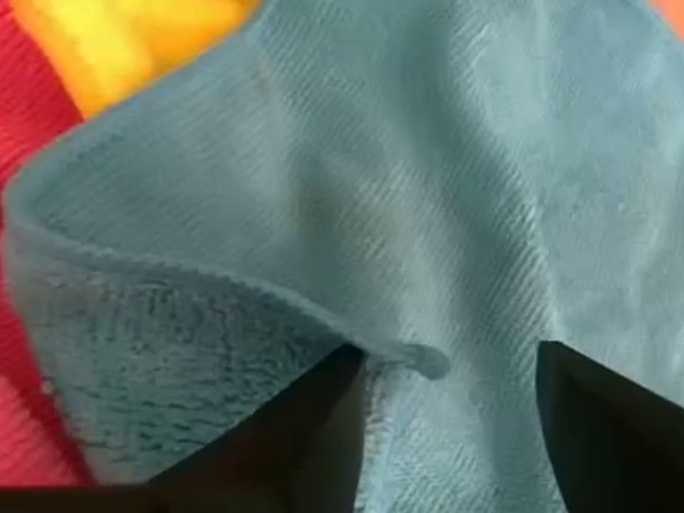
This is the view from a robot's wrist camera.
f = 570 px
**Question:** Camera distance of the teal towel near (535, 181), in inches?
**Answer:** 6.7 inches

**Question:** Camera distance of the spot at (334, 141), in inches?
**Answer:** 5.9 inches

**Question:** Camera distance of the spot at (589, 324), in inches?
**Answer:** 6.2 inches

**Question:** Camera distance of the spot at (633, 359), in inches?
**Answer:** 6.2 inches

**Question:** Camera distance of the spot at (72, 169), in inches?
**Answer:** 4.4 inches

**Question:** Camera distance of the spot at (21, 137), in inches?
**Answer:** 4.8 inches

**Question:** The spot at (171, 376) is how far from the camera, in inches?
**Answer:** 4.1 inches

